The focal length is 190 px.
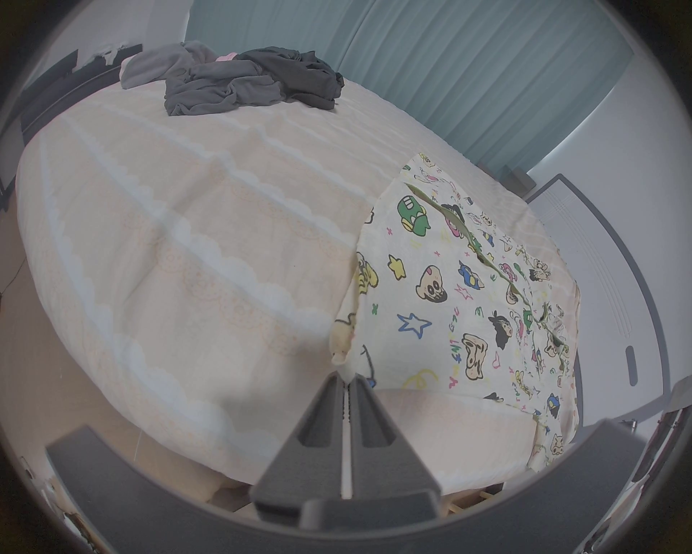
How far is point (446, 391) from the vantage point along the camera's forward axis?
124 mm

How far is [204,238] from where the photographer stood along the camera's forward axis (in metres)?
0.104

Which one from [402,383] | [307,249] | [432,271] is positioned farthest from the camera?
[432,271]

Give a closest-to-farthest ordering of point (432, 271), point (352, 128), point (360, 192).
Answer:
point (432, 271) → point (360, 192) → point (352, 128)

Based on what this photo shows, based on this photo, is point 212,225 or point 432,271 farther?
point 432,271

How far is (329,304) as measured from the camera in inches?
4.76

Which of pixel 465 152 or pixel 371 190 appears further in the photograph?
pixel 465 152

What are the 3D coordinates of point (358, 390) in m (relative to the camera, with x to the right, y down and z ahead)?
(0.005, 0.047, 0.071)

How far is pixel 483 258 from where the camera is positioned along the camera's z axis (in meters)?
0.255

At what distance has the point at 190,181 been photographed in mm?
116

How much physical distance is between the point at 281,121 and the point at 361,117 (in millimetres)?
274

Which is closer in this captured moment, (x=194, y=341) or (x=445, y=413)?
(x=194, y=341)

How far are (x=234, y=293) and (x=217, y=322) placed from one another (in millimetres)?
19

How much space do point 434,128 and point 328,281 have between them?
164.8 centimetres

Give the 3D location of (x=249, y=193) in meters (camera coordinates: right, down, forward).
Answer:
(-0.079, -0.070, 0.137)

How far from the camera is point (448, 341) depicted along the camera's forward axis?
0.139 metres

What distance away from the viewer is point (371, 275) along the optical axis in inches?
5.26

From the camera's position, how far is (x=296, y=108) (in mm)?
262

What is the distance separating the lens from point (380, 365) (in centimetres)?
10.7

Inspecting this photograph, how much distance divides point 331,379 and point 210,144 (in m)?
0.241

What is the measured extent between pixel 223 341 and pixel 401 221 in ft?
0.603

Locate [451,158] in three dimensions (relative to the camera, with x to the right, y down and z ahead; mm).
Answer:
(435, -492, 627)

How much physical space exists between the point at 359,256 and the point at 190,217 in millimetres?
128
